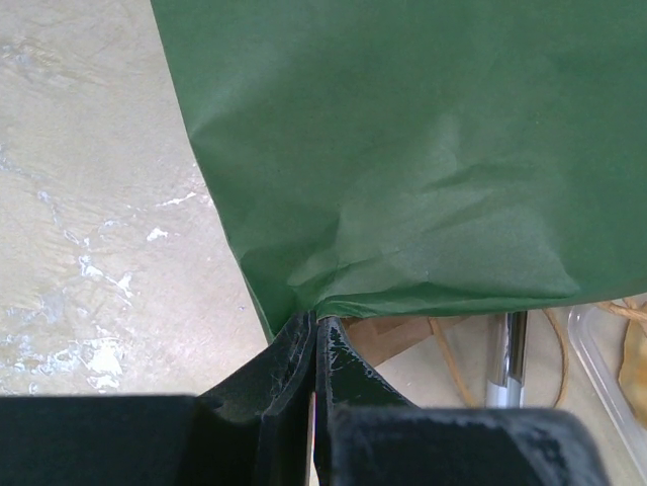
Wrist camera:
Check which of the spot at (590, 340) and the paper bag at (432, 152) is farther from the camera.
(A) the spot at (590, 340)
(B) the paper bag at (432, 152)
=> (A)
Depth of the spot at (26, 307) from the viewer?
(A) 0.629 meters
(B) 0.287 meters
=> (B)
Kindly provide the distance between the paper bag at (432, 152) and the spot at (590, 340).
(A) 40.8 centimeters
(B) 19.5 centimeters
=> (B)
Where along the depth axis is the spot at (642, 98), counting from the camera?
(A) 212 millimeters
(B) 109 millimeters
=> (A)
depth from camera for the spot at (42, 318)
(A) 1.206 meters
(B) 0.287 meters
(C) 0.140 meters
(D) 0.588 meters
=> (B)
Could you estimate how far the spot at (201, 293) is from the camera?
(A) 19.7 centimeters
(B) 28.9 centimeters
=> (B)
